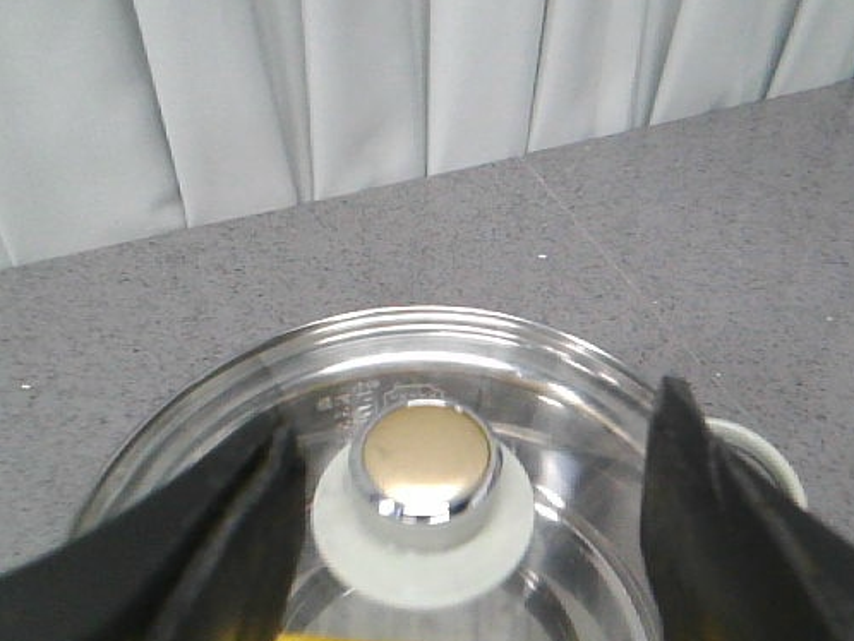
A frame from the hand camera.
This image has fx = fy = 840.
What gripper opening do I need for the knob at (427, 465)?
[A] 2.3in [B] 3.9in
A
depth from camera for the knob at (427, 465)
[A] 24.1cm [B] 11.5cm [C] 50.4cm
A
